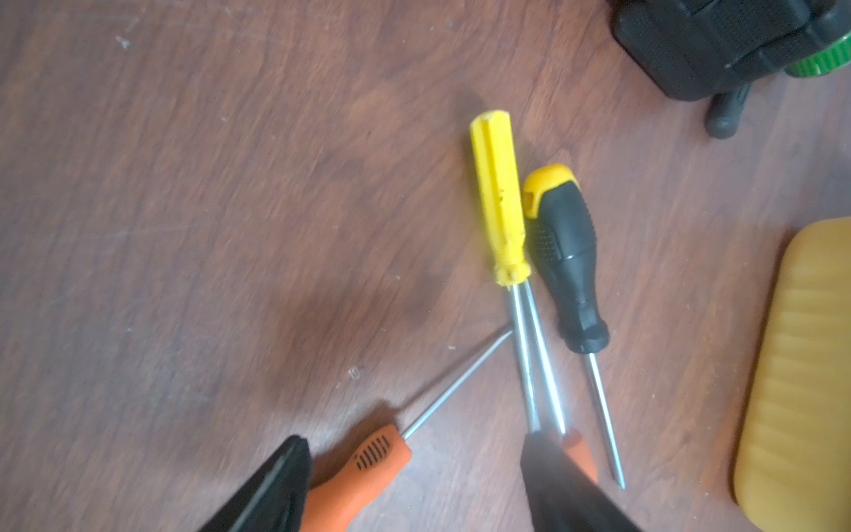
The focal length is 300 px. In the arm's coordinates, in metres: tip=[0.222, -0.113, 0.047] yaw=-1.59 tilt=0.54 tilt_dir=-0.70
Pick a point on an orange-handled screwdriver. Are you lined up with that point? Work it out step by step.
Orange-handled screwdriver: pixel (338, 499)
Spot straight below the gripper: (388, 388)
Error right in the picture ≈ -0.023 m
Error up in the picture ≈ -0.030 m
Picture right, in the arm's axes = (cos(yaw), sin(yaw)) = (cos(-1.59), sin(-1.59)) = (-0.019, -1.000)
Picture up, in the arm's axes = (-sin(yaw), cos(yaw)) = (1.000, -0.019)
Move = error right * picture right + error up * picture up = -0.023 * (-0.019, -1.000) + (-0.030) * (1.000, -0.019) = (-0.030, 0.024) m
Target = tip + move = (0.222, -0.113) + (-0.030, 0.024) = (0.192, -0.089) m
Distance to move = sqrt((-0.030)^2 + 0.024^2) = 0.038 m
Lined up (within 0.02 m)? 0.038 >= 0.02, so no
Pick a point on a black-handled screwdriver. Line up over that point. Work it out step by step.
Black-handled screwdriver: pixel (560, 226)
Spot straight below the gripper: (388, 388)
Error right in the picture ≈ 0.071 m
Error up in the picture ≈ 0.066 m
Picture right, in the arm's axes = (cos(yaw), sin(yaw)) = (cos(-1.59), sin(-1.59)) = (-0.019, -1.000)
Picture up, in the arm's axes = (-sin(yaw), cos(yaw)) = (1.000, -0.019)
Move = error right * picture right + error up * picture up = 0.071 * (-0.019, -1.000) + 0.066 * (1.000, -0.019) = (0.065, -0.072) m
Target = tip + move = (0.222, -0.113) + (0.065, -0.072) = (0.287, -0.185) m
Distance to move = sqrt(0.065^2 + (-0.072)^2) = 0.097 m
Lined up already (within 0.02 m)? 0.097 >= 0.02, so no
